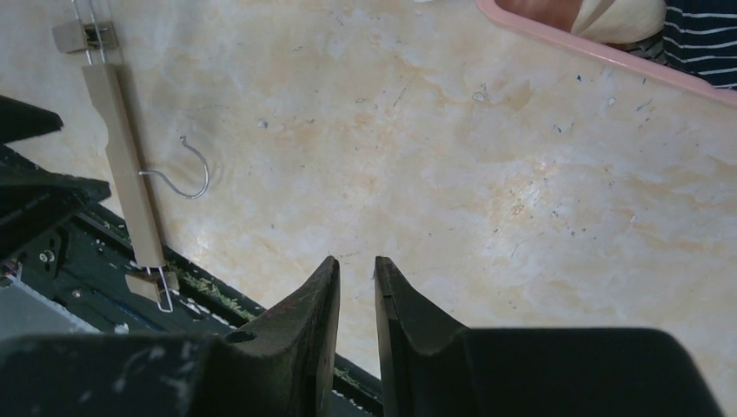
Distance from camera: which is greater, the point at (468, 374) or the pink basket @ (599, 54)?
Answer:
The pink basket @ (599, 54).
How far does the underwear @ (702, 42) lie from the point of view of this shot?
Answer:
15.5 cm.
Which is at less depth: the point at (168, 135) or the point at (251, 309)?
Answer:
The point at (168, 135).
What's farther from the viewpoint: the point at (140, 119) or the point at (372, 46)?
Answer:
The point at (140, 119).
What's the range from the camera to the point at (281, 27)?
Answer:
28.0 cm.
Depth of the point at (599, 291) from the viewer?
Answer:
28.5 cm.
